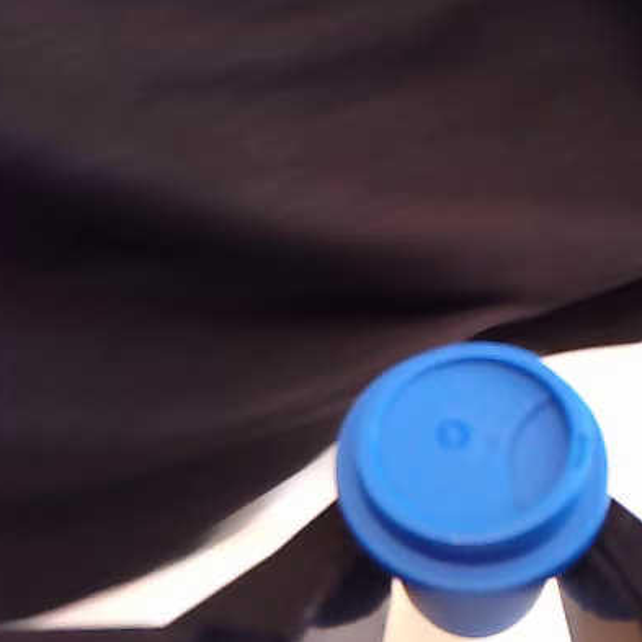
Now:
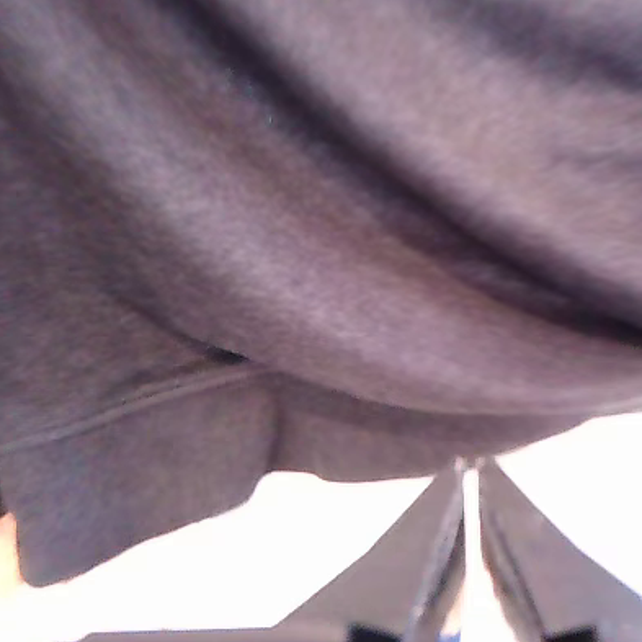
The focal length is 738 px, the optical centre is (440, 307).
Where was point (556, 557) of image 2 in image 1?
on the gripper
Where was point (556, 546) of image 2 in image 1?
on the gripper
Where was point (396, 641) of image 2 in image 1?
on the gripper
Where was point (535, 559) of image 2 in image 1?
on the gripper
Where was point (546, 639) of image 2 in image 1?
on the gripper
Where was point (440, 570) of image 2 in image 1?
on the gripper
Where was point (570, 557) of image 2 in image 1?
on the gripper
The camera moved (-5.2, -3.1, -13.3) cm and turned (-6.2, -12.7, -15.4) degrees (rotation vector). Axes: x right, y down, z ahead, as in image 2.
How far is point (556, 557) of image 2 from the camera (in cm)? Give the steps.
Match in image 1: it moves with the camera, so can't triangulate
Depth by eye: about 9.3 cm
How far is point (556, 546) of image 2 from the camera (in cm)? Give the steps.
Match in image 1: it moves with the camera, so can't triangulate
Depth by eye: about 9.6 cm
